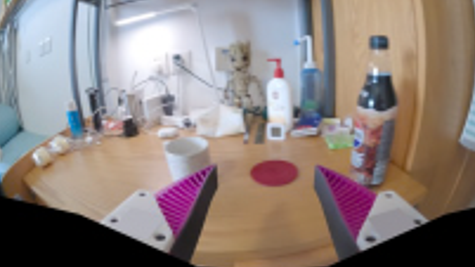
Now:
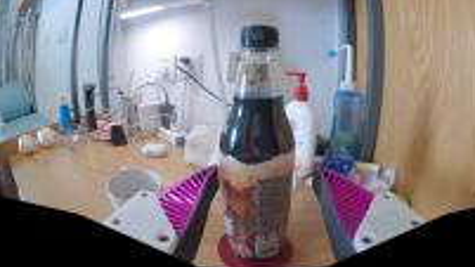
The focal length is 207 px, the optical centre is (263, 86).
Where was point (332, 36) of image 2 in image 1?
[293, 28]
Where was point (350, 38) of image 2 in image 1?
[308, 29]
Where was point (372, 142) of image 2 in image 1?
[332, 104]
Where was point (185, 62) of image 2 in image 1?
[177, 59]
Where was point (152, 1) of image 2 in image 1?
[144, 8]
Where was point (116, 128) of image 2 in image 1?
[129, 122]
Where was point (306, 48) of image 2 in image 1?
[274, 39]
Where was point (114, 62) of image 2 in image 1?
[107, 66]
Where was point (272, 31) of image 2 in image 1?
moved
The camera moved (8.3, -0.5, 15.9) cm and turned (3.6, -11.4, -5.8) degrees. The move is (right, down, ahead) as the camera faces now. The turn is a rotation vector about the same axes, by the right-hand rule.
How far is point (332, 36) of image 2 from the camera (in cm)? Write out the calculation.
Same point in image 1: (293, 28)
Lens distortion: small
With the camera's turn undone = (293, 28) rotated by (-3.6, 11.4, 5.8) degrees = (341, 45)
Disparity in x = 341 − 332 = 9 px, too small to triangulate
Depth ≈ 58.7 cm
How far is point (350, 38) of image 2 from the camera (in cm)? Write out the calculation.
Same point in image 1: (308, 29)
Lens distortion: too large to triangulate
Depth ≈ 54.5 cm
